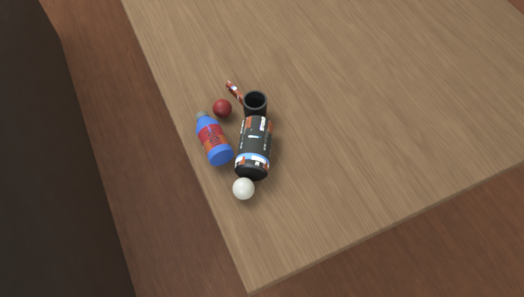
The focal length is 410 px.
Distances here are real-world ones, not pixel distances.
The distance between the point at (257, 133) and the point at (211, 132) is 3.8 inches.
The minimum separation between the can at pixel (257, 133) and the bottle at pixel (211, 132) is 0.3 inches.
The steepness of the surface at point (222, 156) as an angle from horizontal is 90°.
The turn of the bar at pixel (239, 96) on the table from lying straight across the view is 52°.
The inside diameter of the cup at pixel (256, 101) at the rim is 1.7 inches.
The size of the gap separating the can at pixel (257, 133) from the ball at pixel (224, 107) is 1.8 inches.
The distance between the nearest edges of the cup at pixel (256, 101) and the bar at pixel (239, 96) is 0.2 inches.
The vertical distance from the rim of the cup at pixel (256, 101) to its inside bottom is 2.0 inches.
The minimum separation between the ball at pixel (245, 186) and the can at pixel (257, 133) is 0.2 inches.
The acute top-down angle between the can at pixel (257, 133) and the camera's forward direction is 7°.
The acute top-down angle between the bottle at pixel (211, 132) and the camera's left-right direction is 65°.
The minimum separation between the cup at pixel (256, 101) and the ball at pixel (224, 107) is 1.0 inches.
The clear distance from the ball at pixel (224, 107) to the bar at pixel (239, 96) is 1.1 inches.
